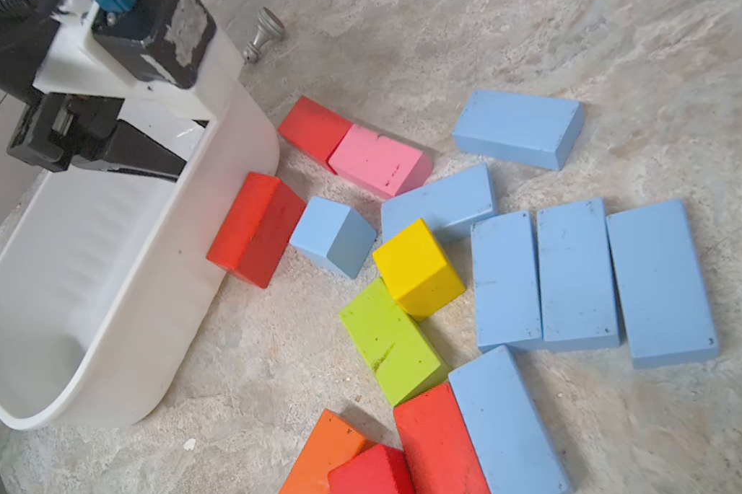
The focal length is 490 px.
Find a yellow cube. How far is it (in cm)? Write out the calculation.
Location: (421, 278)
Endpoints: (393, 236), (439, 308)
Apparent size = √((439 - 393)² + (308 - 236)²) = 85 px
Actual size ≈ 4.0 cm
Distance = focal length × actual size / apparent size = 490 × 4.0 / 85 = 23.1 cm
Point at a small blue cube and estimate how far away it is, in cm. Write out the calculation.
Location: (335, 236)
Endpoints: (320, 266), (349, 207)
Apparent size = √((349 - 320)² + (266 - 207)²) = 66 px
Actual size ≈ 3.4 cm
Distance = focal length × actual size / apparent size = 490 × 3.4 / 66 = 25.2 cm
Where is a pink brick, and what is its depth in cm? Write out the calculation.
Location: (387, 167)
Endpoints: (368, 189), (393, 139)
Apparent size = √((393 - 368)² + (189 - 139)²) = 56 px
Actual size ≈ 3.2 cm
Distance = focal length × actual size / apparent size = 490 × 3.2 / 56 = 28.0 cm
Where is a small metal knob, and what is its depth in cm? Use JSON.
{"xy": [272, 29], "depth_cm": 39.4}
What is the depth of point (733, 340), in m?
0.187
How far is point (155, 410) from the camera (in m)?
0.322
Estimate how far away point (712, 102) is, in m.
0.223
